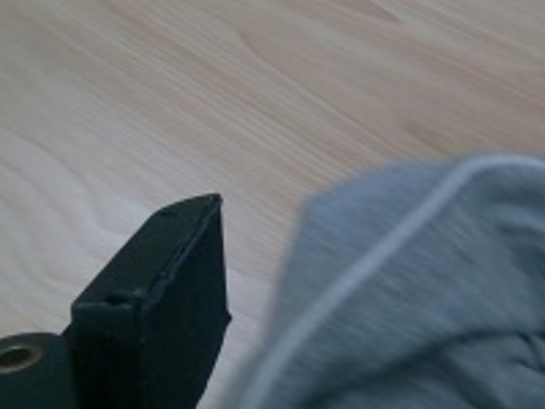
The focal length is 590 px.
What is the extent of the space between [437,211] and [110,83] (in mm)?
153

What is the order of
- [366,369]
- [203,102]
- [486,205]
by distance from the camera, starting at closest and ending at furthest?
1. [366,369]
2. [486,205]
3. [203,102]

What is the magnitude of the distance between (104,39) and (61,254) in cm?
10.8

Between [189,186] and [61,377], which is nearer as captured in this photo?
[61,377]

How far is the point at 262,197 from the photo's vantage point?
0.771 feet

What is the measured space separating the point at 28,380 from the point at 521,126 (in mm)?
231

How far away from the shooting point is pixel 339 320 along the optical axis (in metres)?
0.193

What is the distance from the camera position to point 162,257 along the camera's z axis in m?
0.081

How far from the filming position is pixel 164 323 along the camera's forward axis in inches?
3.00

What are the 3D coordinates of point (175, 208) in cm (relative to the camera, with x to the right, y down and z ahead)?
(-1.5, 0.1, 9.9)

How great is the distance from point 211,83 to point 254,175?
5.3 cm

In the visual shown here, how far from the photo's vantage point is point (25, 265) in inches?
8.91

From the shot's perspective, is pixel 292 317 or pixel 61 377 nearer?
pixel 61 377

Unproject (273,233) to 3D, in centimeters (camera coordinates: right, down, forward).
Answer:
(0.1, 1.1, 22.7)

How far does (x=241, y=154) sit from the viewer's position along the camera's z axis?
246 millimetres

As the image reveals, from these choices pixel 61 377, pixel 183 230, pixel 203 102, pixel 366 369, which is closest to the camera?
pixel 61 377

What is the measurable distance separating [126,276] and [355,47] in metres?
0.220

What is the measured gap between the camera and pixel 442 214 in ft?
0.683

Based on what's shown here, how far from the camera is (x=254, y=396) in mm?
187

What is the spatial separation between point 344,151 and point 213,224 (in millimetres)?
155

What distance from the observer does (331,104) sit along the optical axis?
256 mm

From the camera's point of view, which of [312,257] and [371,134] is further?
[371,134]

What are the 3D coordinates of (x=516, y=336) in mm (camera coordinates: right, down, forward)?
(84, 45, 194)
